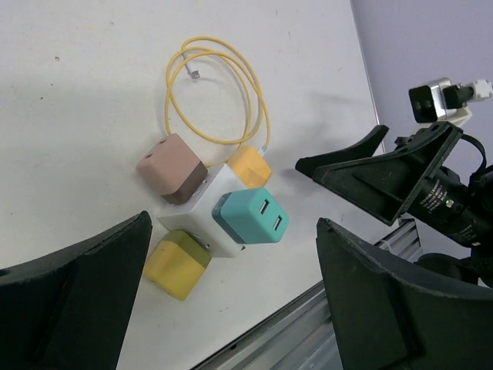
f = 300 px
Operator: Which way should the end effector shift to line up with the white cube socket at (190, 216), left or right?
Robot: left
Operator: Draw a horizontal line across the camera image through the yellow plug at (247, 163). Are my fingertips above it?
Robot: no
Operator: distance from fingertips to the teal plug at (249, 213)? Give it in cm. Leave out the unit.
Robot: 6.4
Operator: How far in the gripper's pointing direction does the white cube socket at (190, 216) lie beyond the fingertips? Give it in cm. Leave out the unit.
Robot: 5.0
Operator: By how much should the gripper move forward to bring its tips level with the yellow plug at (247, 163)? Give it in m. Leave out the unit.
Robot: 0.119
